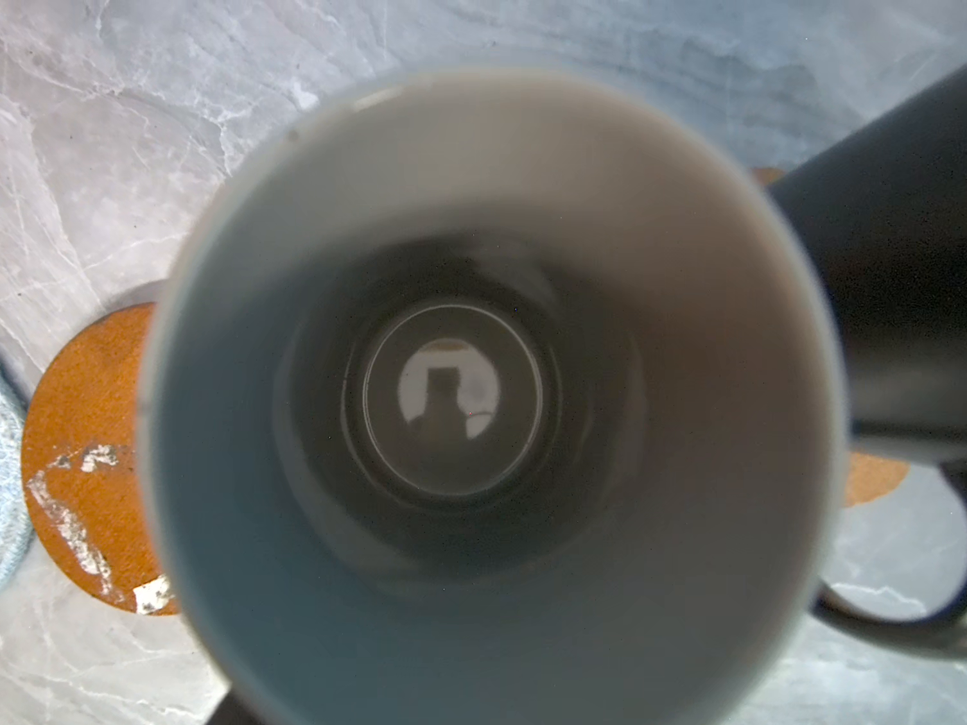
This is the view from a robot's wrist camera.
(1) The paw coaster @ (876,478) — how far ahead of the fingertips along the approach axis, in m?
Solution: It's 0.062 m.
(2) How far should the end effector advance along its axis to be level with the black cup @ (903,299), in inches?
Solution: I'd say 0.5 in.
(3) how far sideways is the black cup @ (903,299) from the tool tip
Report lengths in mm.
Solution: It's 86 mm right.
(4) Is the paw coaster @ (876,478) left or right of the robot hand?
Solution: Right, judging by the image.
